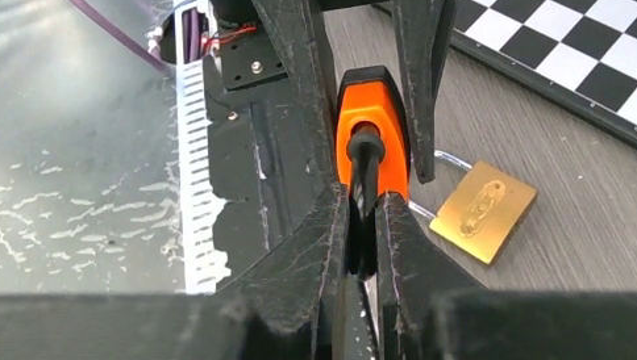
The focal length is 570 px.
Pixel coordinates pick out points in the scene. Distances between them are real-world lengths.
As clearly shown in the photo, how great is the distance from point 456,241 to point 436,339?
1.201 ft

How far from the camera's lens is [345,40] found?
0.524 meters

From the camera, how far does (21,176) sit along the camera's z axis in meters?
0.543

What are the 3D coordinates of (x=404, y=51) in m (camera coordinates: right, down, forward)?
(0.027, -0.039, 0.171)

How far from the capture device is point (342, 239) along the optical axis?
4.05 inches

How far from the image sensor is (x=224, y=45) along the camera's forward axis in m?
0.550

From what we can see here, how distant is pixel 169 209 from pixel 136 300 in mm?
458

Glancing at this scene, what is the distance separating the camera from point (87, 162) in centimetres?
53.2

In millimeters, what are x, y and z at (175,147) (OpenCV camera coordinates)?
(-123, -29, 513)

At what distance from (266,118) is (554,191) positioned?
9.71 inches

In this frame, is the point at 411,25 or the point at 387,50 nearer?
the point at 411,25

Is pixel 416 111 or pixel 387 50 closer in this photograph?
pixel 416 111

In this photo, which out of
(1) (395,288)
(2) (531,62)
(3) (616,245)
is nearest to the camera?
(1) (395,288)

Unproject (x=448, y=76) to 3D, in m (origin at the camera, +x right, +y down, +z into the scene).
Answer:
(0.111, -0.088, 0.473)

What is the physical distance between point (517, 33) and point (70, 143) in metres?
0.414

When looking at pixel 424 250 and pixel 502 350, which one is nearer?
pixel 502 350

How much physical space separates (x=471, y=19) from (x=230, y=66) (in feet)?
0.736

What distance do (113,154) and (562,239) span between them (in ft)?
1.260

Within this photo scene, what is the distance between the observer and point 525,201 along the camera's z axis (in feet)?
1.266

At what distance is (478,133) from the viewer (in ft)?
1.442

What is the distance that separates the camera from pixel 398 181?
0.558 ft

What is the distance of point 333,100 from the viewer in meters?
0.192

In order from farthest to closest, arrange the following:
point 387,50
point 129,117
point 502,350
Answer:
point 129,117 > point 387,50 > point 502,350
